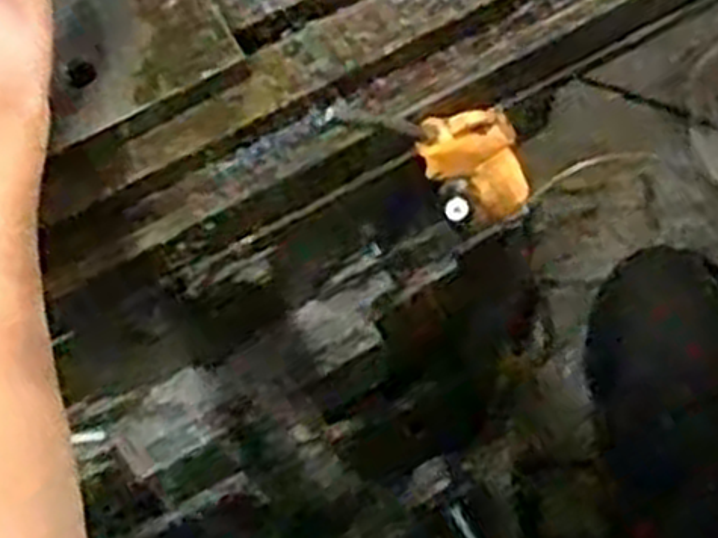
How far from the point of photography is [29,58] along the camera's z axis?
44.7 centimetres

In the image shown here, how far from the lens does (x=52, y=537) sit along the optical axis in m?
0.343

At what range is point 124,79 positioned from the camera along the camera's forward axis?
1.638 feet

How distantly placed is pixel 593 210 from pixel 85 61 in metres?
0.883

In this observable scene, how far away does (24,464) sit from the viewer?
13.76 inches

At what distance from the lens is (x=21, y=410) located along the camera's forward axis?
362 mm

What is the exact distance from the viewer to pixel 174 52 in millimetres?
506

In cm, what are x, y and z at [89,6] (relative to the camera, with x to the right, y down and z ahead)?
(-11.8, -11.6, 51.2)

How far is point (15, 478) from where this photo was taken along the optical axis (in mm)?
345

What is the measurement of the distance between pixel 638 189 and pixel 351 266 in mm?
726

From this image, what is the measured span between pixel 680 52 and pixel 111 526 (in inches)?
41.09

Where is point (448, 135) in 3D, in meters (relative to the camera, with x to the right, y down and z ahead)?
(0.040, -0.061, 0.522)

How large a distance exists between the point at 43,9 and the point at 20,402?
0.175m

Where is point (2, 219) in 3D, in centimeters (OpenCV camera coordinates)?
(-12.3, -1.8, 41.3)

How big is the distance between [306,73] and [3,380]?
8.38 inches

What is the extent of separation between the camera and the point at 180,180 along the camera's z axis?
1.691 ft

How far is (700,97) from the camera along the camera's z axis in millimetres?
1434

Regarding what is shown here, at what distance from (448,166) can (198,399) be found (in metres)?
0.209
